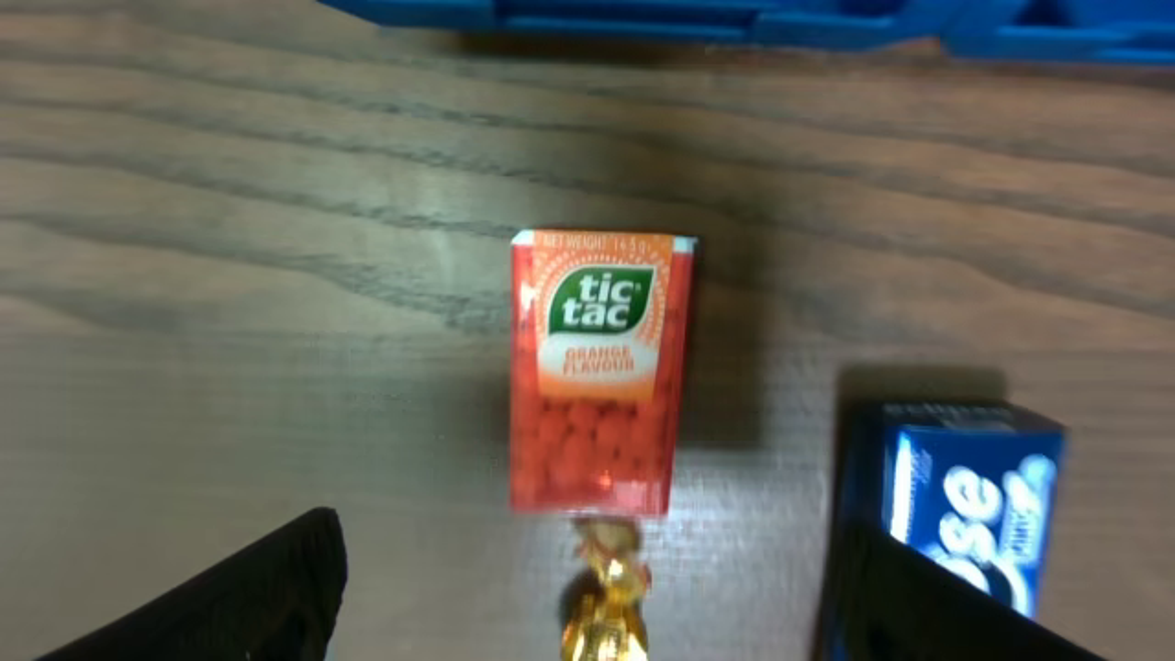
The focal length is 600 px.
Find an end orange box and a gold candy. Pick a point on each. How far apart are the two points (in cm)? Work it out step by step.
End orange box: at (603, 368), depth ≈ 12.9 cm
Gold candy: at (610, 597), depth ≈ 14.8 cm
Offset in the image plane ≈ 5.9 cm
Depth offset = 14.8 - 12.9 = 1.9 cm
Distance = √(offset in the image plane² + depth offset²) = √(5.9² + 1.9²) = 6.2 cm
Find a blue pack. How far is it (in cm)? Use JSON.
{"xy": [955, 505], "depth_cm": 12.4}
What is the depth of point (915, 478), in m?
0.124
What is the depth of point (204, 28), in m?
0.132
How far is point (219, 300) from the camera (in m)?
0.142
